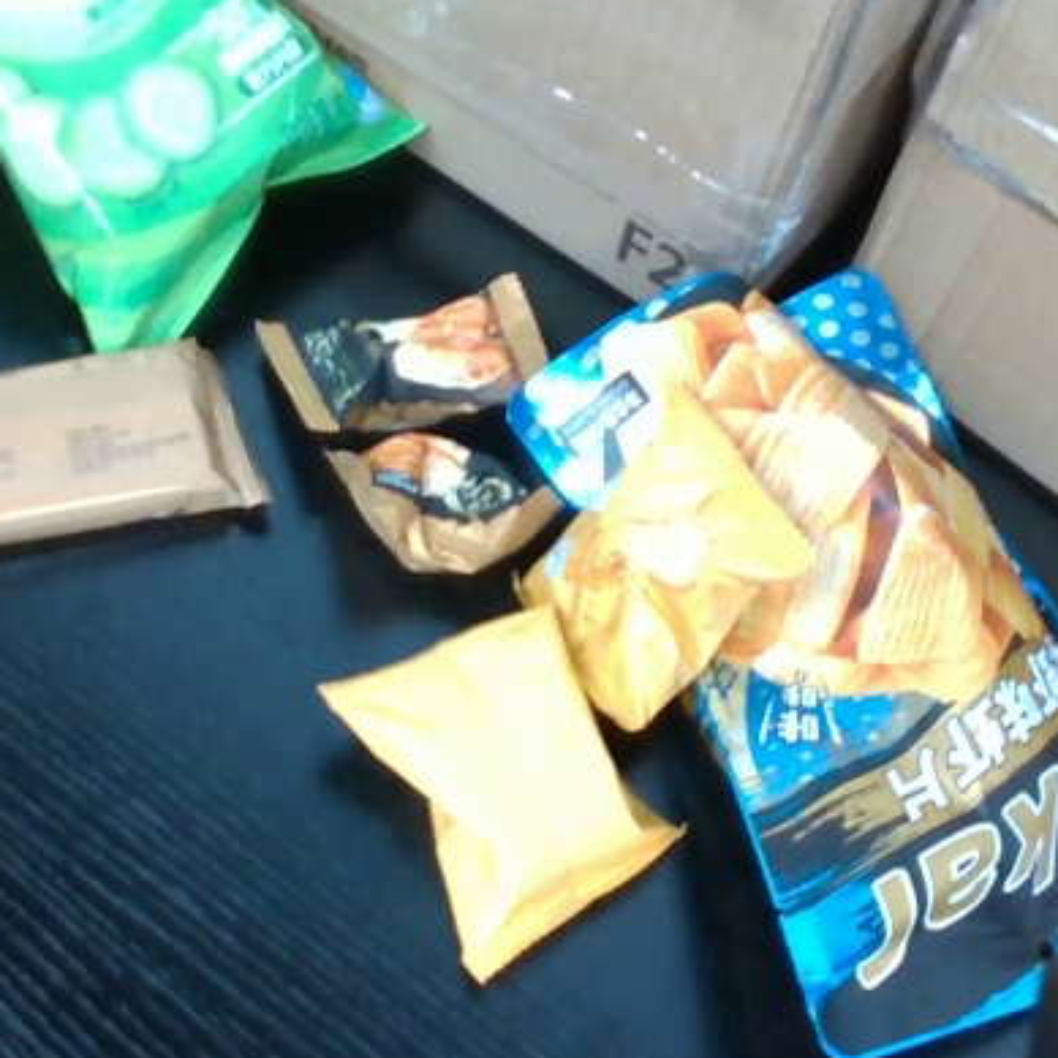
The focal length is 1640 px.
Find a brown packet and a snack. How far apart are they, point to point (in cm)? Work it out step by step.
Brown packet: pixel (50, 450), depth ≈ 48.4 cm
Snack: pixel (455, 360), depth ≈ 51.2 cm
Gap in the image plane ≈ 12.2 cm
Depth gap = 51.2 - 48.4 = 2.8 cm
Straight-line distance = sqrt(gap in the image plane^2 + depth gap^2) = sqrt(12.2^2 + 2.8^2) = 12.5 cm
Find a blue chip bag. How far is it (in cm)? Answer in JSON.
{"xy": [964, 814], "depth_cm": 43.2}
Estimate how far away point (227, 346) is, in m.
0.529
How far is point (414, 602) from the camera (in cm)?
49.3
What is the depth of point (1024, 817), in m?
0.438
